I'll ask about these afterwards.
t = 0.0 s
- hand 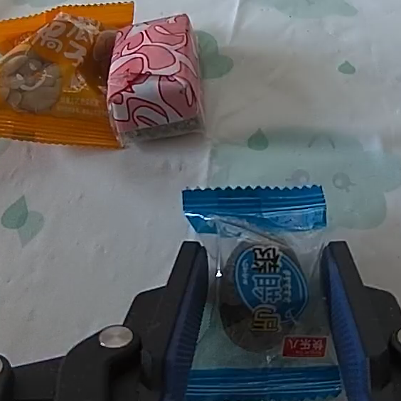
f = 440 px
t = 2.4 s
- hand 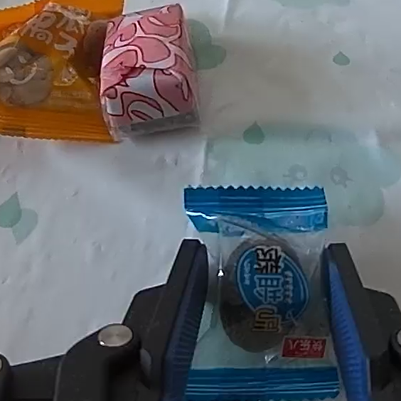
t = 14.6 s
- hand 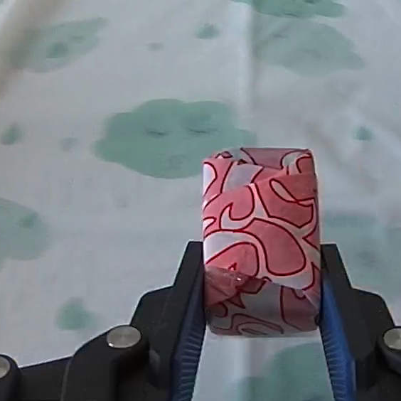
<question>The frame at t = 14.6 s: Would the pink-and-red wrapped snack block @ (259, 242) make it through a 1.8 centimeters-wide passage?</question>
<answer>no</answer>
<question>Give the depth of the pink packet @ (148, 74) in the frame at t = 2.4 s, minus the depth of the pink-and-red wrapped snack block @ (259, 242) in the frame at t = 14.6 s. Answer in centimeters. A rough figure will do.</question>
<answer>4</answer>
